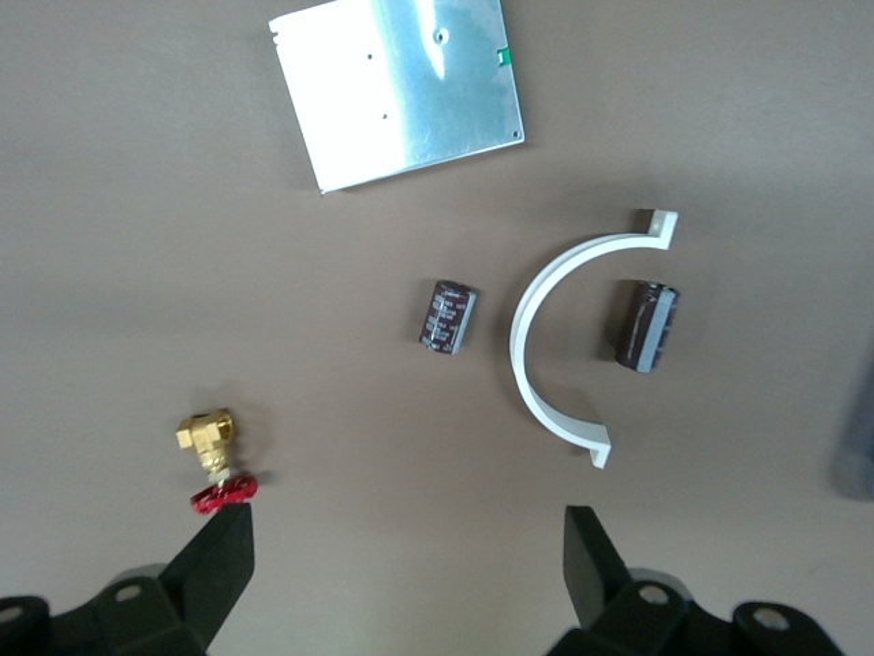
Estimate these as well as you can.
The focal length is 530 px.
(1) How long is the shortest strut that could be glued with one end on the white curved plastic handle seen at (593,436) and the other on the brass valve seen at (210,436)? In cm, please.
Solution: 23 centimetres.
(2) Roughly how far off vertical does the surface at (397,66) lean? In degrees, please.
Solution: 89°.
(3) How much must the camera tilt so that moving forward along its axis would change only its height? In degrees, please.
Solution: 19°.
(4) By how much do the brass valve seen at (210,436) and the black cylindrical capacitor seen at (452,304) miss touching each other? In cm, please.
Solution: 17 centimetres.
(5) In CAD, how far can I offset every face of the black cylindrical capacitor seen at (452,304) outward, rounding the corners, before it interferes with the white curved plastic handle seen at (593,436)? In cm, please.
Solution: 3 centimetres.
